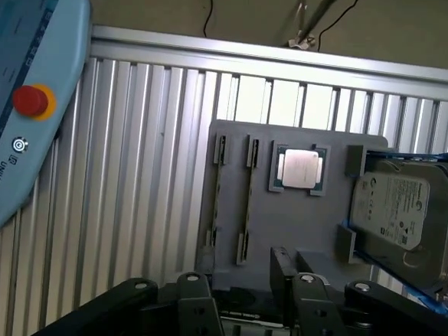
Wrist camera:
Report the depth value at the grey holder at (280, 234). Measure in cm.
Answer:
Looks like 35.6 centimetres.
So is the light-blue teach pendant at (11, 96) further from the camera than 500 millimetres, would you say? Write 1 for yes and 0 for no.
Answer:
0
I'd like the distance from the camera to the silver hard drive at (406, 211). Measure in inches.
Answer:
Approximately 10.0 inches.
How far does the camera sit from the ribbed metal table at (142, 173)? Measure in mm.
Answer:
It's roughly 357 millimetres from the lens.
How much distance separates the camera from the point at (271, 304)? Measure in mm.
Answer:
It's 305 millimetres away.
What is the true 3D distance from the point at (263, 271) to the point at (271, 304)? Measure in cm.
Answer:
I get 5.5 centimetres.
